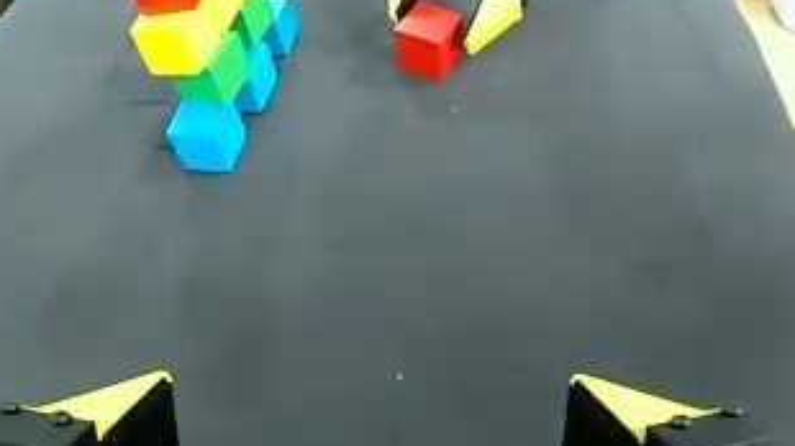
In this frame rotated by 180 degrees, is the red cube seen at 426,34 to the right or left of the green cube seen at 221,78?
left
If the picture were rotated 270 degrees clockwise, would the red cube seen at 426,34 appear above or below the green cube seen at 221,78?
above
